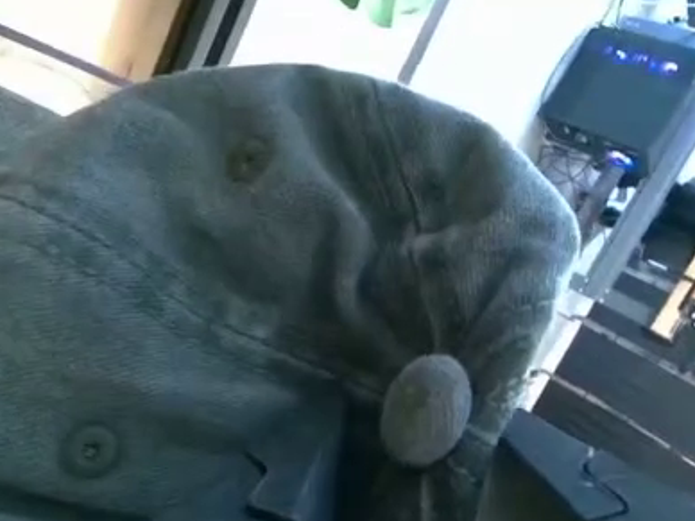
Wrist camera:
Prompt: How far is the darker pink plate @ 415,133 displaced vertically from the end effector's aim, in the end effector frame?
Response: The camera can't see the darker pink plate from here.

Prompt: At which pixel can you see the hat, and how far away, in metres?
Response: 126,285, 0.097 m

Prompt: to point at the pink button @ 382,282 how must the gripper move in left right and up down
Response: I don't see the pink button anywhere in the frame.

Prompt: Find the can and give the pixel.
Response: This photo doesn't show any can.

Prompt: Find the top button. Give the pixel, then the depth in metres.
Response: 429,409, 0.081 m

